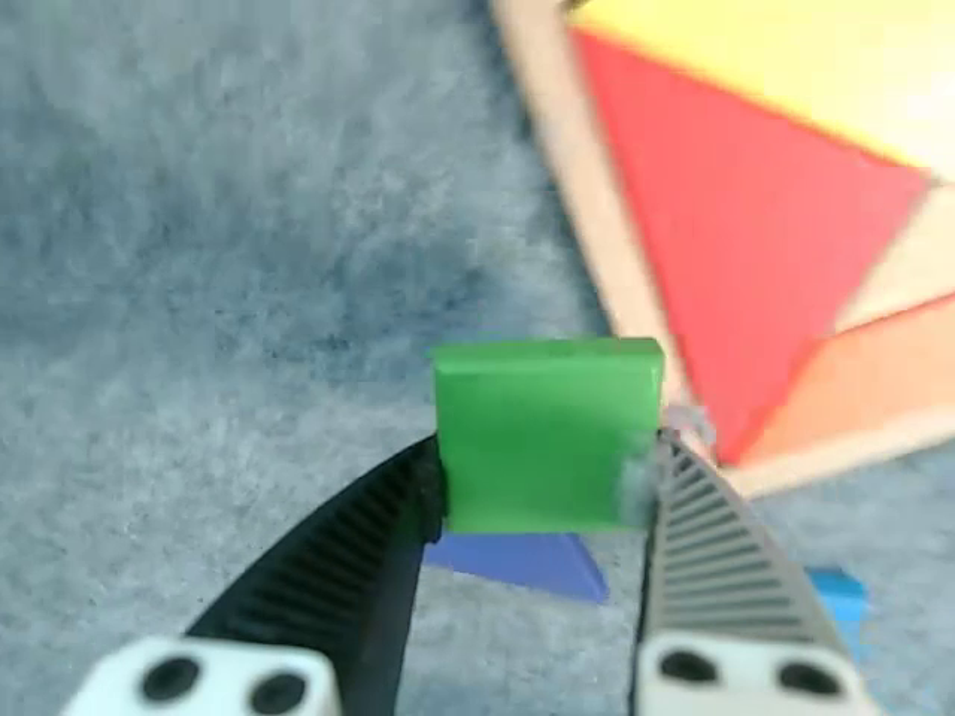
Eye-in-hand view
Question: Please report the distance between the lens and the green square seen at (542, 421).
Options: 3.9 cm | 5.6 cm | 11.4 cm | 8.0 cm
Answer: 11.4 cm

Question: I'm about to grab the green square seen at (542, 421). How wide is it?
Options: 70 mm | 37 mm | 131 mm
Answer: 37 mm

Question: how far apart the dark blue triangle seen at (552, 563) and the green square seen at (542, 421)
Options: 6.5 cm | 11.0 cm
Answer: 6.5 cm

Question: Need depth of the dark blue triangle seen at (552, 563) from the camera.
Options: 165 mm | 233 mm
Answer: 165 mm

